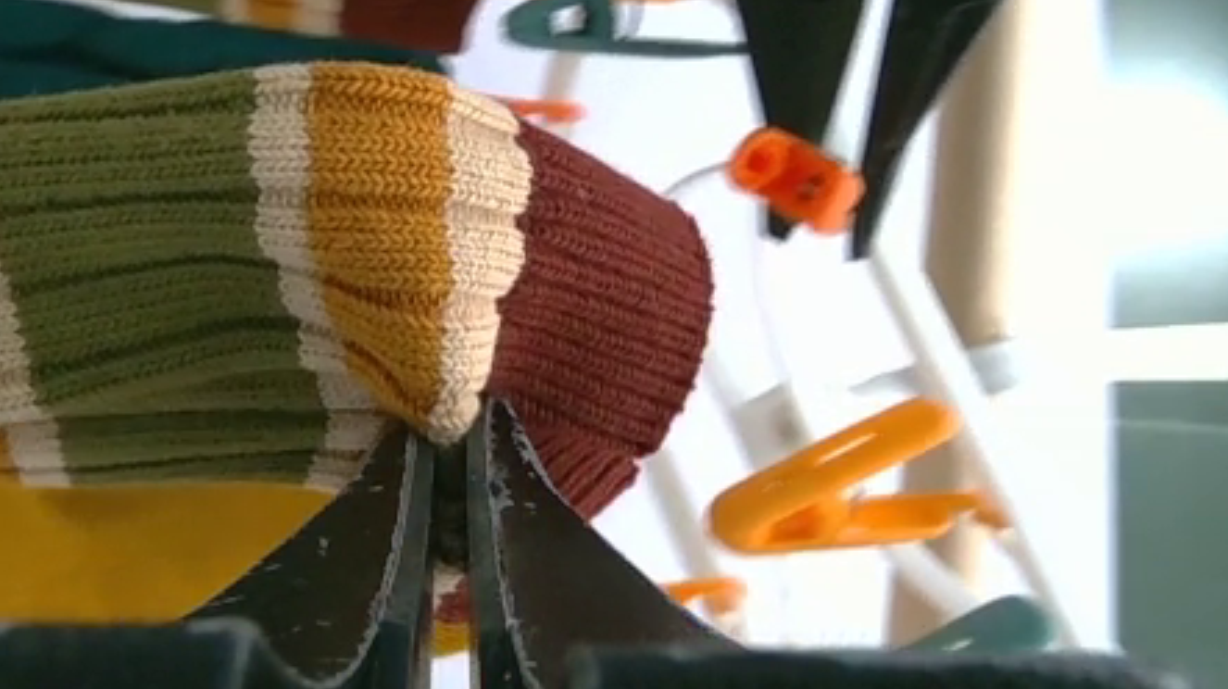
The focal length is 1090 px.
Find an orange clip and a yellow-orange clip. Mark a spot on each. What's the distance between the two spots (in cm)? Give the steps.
Orange clip: at (809, 190), depth ~ 24.4 cm
Yellow-orange clip: at (798, 507), depth ~ 24.0 cm
Difference across the image ~ 7.0 cm
Depth difference = 24.4 - 24.0 = 0.4 cm
Total distance = sqrt(difference across the image**2 + depth difference**2) = sqrt(7.0**2 + 0.4**2) = 7.0 cm
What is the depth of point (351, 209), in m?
0.12
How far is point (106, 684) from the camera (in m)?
0.03
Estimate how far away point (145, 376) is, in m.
0.14
